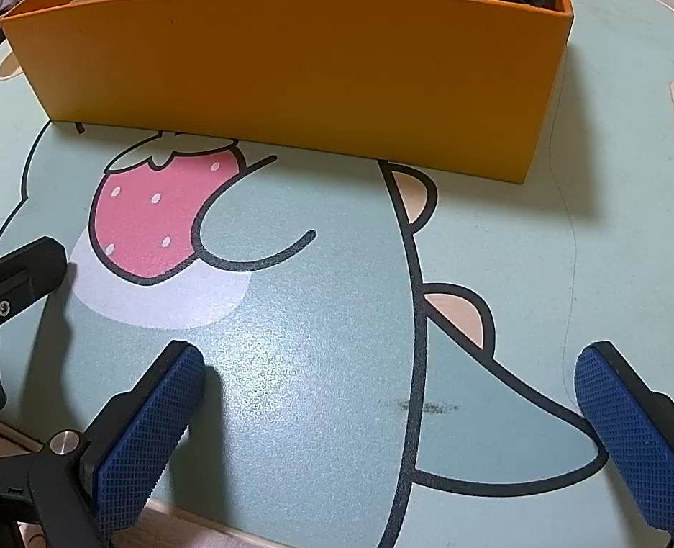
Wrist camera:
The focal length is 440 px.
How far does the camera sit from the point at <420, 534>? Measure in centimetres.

9.3 cm.

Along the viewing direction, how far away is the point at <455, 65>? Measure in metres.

0.112 m.

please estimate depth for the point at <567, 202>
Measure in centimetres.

13.8 cm.

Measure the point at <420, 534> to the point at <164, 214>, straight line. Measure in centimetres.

13.1 cm.

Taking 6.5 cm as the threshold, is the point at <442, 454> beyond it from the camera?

Yes.

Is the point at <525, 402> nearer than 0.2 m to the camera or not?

Yes.

